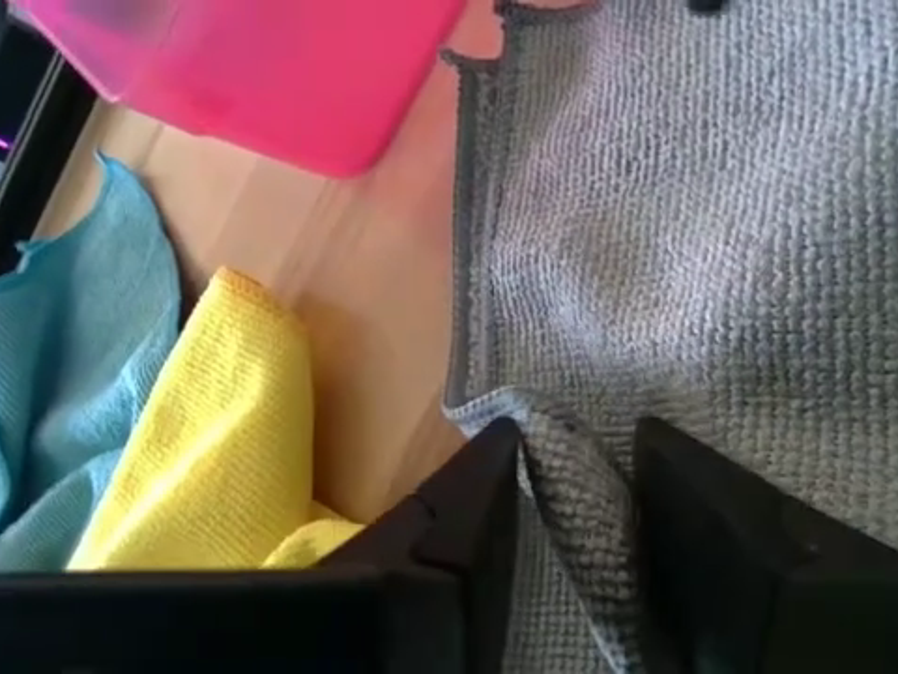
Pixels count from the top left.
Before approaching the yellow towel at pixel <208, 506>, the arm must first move 84 mm to the left and 27 mm down.
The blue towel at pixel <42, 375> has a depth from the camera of 262 mm.
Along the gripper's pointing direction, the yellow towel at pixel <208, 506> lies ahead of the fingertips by 20 mm.
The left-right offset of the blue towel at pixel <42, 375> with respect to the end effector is 224 mm to the left.
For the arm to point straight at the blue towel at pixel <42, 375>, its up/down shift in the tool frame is 48 mm down.
